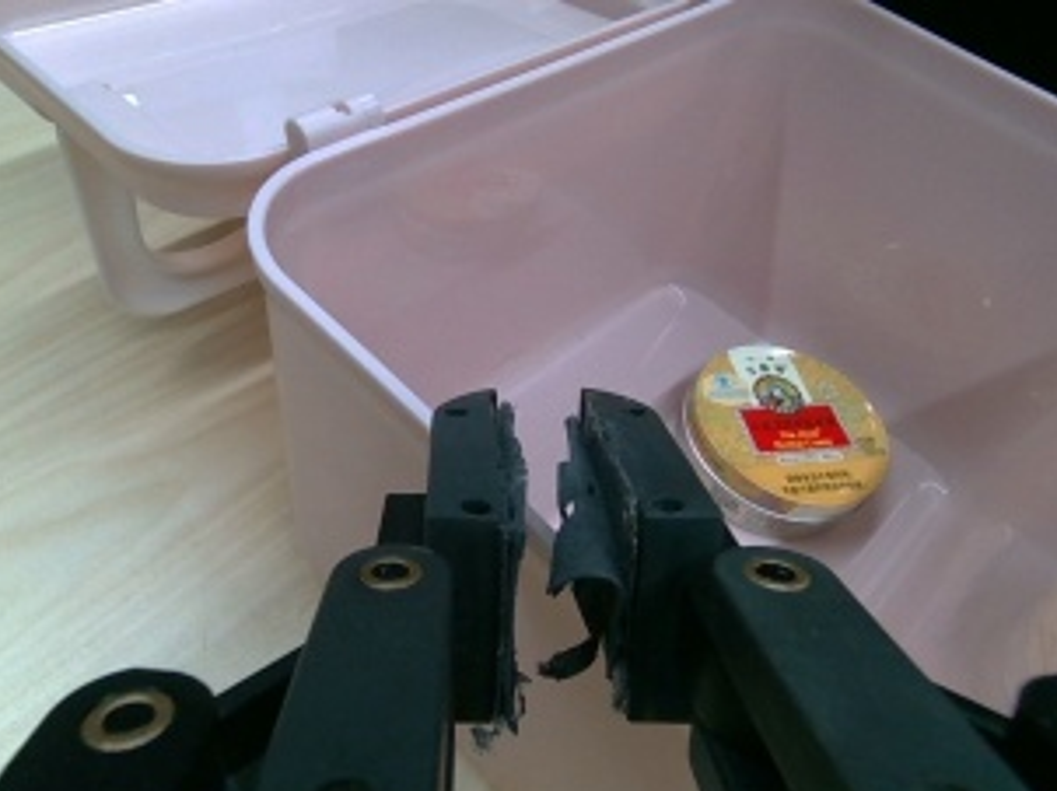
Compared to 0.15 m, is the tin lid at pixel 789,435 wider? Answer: Nope
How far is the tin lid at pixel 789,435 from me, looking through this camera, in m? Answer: About 0.258 m
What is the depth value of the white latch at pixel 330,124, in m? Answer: About 0.156 m
